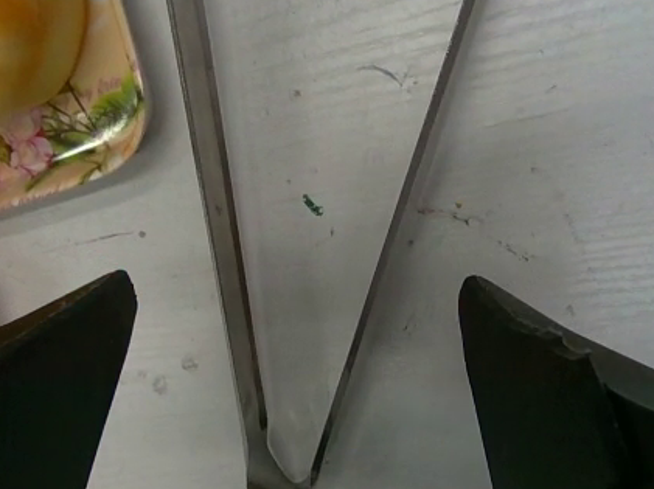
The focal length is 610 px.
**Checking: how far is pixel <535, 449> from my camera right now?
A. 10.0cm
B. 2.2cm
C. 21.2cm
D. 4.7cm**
A

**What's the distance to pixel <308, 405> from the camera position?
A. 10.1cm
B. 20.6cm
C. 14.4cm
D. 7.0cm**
B

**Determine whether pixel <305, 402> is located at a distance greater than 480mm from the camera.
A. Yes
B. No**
B

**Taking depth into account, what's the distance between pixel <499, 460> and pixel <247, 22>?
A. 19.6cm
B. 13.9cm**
B

